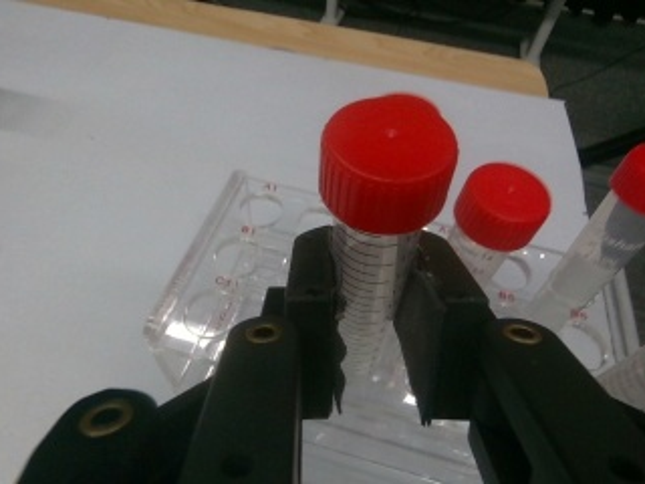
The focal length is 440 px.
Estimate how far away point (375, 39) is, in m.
0.438
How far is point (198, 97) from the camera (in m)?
0.328
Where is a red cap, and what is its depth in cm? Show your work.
Position in the image: (388, 136)
Opposite edges: (388, 95), (388, 232)
Size in pixels = 232 − 95 = 137 px
True size ≈ 1.8 cm
Depth = focal length × true size / size in pixels = 440 × 1.8 / 137 = 5.8 cm
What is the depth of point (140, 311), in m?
0.219
